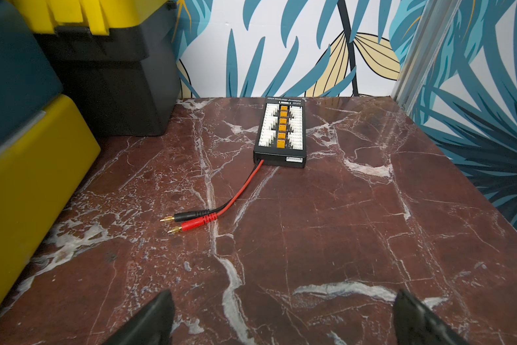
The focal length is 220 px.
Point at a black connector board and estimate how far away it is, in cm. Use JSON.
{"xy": [280, 141], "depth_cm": 29.2}
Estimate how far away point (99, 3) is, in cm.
19.2
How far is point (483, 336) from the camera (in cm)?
17.4
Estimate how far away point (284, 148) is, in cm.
28.5
